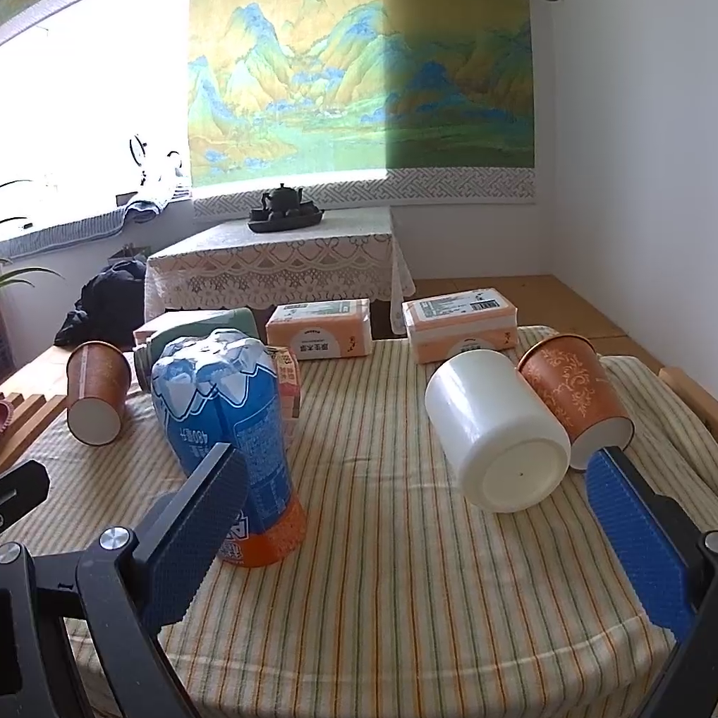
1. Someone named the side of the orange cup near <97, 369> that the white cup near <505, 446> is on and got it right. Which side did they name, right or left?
right
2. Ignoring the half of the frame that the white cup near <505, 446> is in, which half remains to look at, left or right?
left
